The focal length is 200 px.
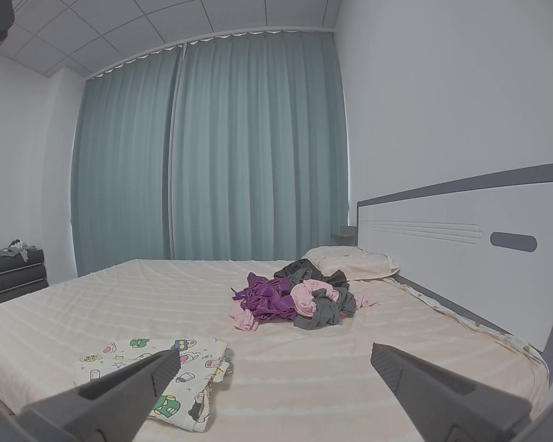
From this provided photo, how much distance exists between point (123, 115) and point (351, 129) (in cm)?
248.7

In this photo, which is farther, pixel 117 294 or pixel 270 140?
pixel 270 140

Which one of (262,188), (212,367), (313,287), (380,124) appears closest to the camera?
(212,367)

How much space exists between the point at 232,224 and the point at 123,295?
3.967ft

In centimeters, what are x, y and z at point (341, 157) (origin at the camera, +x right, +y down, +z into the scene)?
(62.6, -61.8, 190.7)

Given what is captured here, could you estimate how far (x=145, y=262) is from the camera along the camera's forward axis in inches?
57.74

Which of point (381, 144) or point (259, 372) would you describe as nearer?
point (259, 372)

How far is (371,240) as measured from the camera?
51.81 inches

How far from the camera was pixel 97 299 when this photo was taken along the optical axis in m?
0.666

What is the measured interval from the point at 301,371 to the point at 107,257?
2.532 m

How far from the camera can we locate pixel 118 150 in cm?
190.7

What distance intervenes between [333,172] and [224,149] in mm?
1050

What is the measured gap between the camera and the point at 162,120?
1.911m

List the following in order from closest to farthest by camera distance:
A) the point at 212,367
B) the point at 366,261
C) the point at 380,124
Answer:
the point at 212,367 → the point at 366,261 → the point at 380,124

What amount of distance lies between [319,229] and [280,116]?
1.159m

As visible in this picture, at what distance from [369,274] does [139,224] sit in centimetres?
213.8

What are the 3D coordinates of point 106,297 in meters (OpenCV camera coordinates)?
(-0.770, 0.320, 0.703)

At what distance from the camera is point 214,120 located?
6.249 ft

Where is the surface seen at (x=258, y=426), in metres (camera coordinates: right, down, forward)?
(-0.025, 0.311, 0.216)

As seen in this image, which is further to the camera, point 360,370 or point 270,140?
point 270,140

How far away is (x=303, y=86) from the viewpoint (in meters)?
1.905

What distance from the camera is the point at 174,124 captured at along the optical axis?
6.250 feet

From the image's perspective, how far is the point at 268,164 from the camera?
1.875 metres
